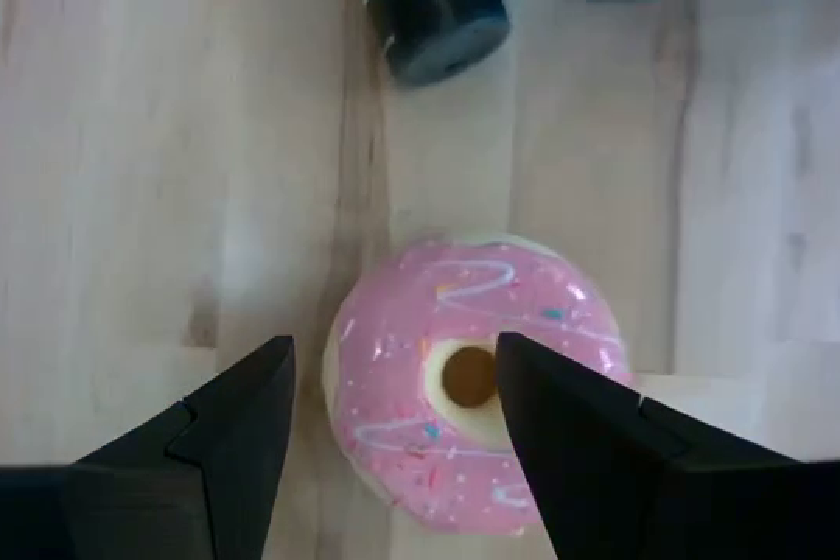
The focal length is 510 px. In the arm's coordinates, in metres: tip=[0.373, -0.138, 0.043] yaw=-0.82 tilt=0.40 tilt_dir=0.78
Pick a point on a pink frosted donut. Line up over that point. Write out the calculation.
Pink frosted donut: pixel (478, 381)
Spot straight below the gripper: (402, 350)
Error right in the image ~ 0.021 m
Error up in the image ~ -0.010 m
Image right, in the arm's axes = (cos(yaw), sin(yaw)) = (cos(-0.82), sin(-0.82)) = (0.682, -0.731)
Image up, in the arm's axes = (-sin(yaw), cos(yaw)) = (0.731, 0.682)
Move = error right * image right + error up * image up = 0.021 * (0.682, -0.731) + (-0.010) * (0.731, 0.682) = (0.007, -0.022) m
New position = tip + move = (0.373, -0.138) + (0.007, -0.022) = (0.380, -0.160) m
Distance to move = sqrt(0.007**2 + (-0.022)**2) = 0.023 m
Lined up before the move (within 0.02 m)? 0.023 >= 0.02, so no
